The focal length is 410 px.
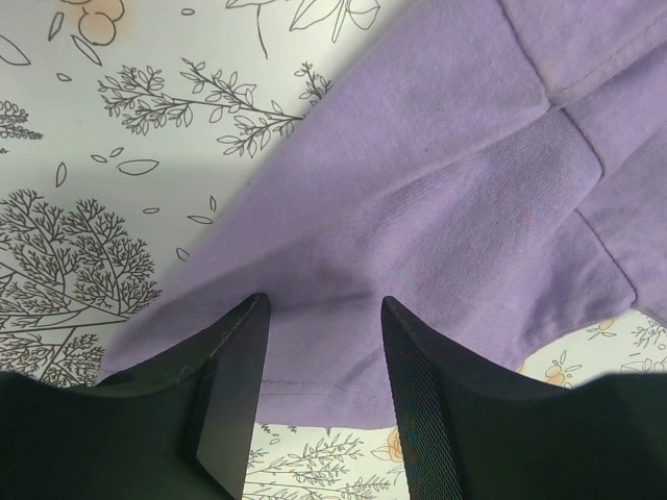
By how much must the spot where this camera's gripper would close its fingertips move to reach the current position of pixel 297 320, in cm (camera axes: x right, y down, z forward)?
(-0.9, 0.8, 0.8)

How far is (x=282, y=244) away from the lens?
0.137m

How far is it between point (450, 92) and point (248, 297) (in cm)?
9.2

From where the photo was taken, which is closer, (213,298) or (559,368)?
(213,298)

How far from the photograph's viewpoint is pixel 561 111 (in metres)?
0.135

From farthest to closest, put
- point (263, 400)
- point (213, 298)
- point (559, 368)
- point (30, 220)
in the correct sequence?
point (559, 368), point (263, 400), point (213, 298), point (30, 220)

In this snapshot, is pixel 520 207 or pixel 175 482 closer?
pixel 175 482

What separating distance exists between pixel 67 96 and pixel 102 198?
29 mm

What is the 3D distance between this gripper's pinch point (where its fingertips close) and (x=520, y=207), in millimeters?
81

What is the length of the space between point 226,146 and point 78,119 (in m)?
0.039

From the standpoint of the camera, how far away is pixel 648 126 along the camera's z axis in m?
0.137

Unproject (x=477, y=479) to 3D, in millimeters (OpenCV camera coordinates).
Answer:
(23, 34, 60)

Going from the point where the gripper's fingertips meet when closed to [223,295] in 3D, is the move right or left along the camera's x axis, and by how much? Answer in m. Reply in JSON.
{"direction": "left", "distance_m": 0.035}

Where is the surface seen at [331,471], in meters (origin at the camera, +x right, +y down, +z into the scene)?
(0.003, 0.114, 0.212)

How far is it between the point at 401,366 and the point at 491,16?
0.332 feet

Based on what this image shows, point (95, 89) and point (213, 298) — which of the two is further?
point (213, 298)

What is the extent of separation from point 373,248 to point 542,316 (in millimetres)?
98

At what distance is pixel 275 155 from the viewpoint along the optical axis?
0.126m

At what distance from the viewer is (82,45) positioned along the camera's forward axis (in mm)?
102

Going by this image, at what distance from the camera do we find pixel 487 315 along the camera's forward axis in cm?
17.9

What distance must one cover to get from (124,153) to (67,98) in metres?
0.019

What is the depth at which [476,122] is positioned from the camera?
0.421 feet

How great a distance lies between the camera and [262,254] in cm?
13.7

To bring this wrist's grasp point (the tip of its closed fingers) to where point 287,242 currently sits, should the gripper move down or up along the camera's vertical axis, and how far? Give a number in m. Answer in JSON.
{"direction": "up", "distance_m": 0.022}

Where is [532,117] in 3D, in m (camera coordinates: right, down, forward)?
(0.066, -0.044, 0.130)

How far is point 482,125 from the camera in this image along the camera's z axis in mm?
129

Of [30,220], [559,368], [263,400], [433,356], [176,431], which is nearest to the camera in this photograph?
[176,431]
